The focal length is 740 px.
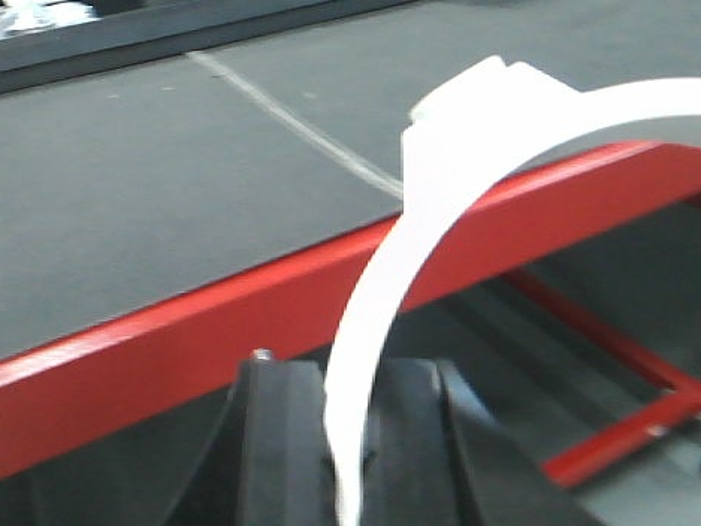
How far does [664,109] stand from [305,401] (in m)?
0.079

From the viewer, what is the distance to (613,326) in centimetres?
177.6

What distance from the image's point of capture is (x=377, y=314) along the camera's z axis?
0.116 meters

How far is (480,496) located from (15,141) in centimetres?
118.0

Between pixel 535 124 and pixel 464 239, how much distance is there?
2.206 ft

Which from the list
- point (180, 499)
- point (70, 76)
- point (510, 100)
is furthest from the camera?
point (70, 76)

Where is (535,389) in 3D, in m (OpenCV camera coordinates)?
(0.400, 0.271, 1.633)

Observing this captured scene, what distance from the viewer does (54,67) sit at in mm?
1361

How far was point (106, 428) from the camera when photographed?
0.668 meters

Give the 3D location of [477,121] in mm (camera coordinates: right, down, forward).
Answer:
(24, -27, 138)

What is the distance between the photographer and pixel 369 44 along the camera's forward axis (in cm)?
135.8

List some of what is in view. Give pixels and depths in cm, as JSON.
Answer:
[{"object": "blocky white fitting", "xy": [480, 118], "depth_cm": 13.9}]

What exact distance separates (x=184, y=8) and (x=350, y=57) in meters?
0.298

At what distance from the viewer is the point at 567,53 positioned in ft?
3.835

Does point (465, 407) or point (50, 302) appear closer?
point (465, 407)

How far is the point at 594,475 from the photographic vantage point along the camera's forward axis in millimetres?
1427

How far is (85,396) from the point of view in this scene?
651mm

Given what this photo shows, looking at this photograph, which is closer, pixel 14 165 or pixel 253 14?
pixel 14 165
